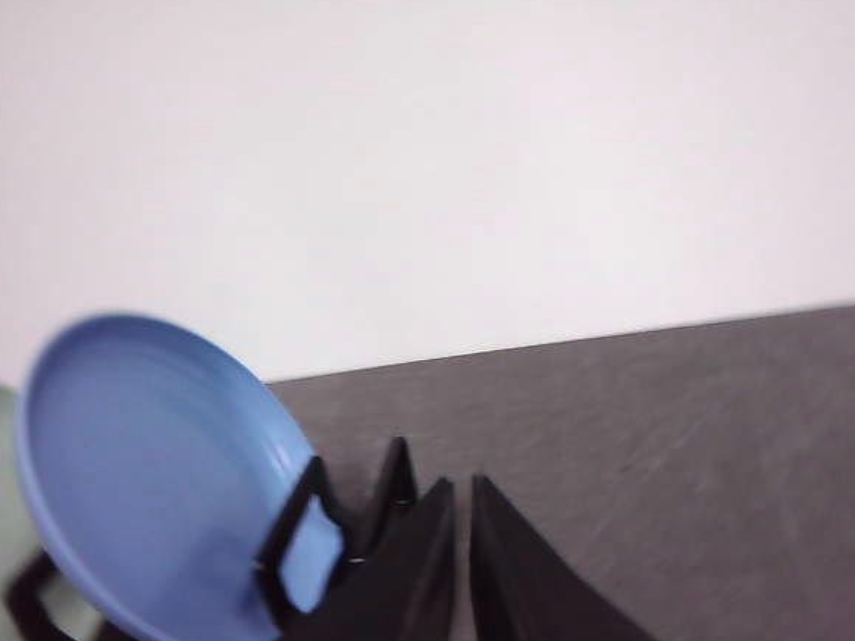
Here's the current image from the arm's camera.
Is the fingertip distance to the blue plate at <163, 482> shorter than 10 centimeters?
Options: Yes | No
No
